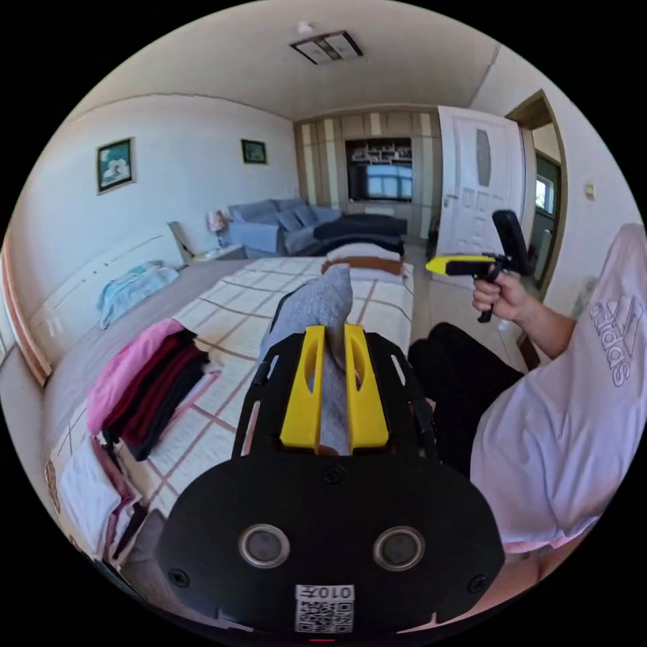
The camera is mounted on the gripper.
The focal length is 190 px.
Between the point at (429, 178) and the point at (196, 226), the one closer to the camera is the point at (196, 226).
Going straight from the point at (365, 181) to the point at (204, 240) covers 11.0 ft.
Of the two, the point at (204, 240) and the point at (424, 224), the farther is the point at (424, 224).
The depth of the point at (238, 170) is 7.1 ft.
The distance from the camera to the point at (429, 207) is 9.6 ft.
